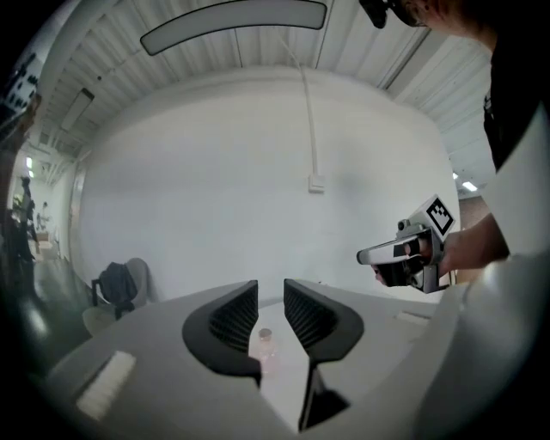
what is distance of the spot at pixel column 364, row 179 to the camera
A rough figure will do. 709 mm
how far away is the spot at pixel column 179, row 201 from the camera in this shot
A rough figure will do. 713 mm
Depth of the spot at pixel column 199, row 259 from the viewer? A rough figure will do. 691 mm
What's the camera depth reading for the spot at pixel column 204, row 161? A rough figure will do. 725 mm
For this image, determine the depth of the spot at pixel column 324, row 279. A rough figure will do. 671 mm
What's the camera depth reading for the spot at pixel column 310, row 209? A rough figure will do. 697 mm
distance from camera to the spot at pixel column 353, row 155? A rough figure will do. 720 mm
